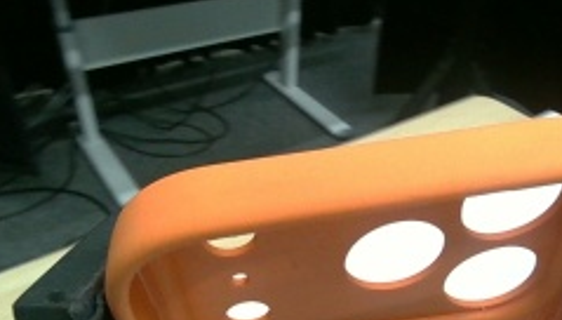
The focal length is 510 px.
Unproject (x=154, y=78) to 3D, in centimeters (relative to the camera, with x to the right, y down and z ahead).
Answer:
(-48.9, -31.3, 206.9)

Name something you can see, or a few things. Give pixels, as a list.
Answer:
- orange phone case [391,304]

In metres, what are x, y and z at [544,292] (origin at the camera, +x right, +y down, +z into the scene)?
(0.046, 0.023, 0.083)

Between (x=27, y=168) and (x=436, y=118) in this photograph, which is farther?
(x=27, y=168)

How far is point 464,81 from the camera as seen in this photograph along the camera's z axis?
160.0 cm

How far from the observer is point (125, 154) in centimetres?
167.9

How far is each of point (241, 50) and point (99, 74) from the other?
1.995ft

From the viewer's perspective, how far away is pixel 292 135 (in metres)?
1.79

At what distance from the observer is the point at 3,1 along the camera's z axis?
5.182 feet

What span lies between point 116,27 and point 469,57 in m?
1.07

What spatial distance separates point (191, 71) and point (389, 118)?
819 mm

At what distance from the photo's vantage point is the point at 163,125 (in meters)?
1.81

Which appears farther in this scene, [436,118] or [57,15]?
[57,15]

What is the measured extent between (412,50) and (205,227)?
66.37 inches

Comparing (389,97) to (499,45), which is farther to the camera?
(389,97)

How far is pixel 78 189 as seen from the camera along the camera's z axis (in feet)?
5.12

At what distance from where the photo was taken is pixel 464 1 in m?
1.50

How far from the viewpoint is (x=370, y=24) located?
2598 mm
